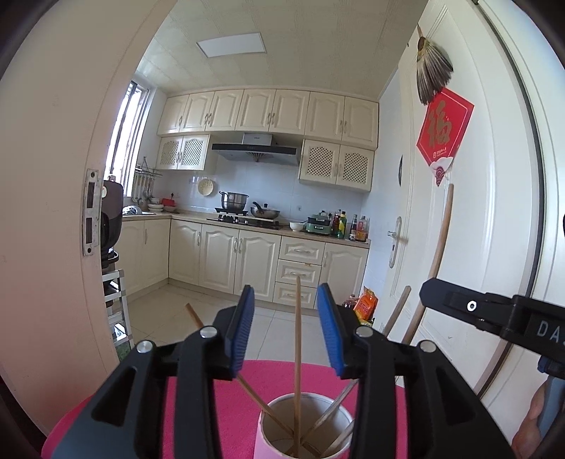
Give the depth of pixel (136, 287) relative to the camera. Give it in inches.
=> I'd say 64.0 in.
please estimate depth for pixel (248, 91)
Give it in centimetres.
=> About 200.9 cm.
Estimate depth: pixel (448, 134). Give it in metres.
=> About 0.503 m.
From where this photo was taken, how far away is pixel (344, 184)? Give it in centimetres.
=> Its depth is about 210.4 cm.
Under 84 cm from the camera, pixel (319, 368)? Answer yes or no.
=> Yes
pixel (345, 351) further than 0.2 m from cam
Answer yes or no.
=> No
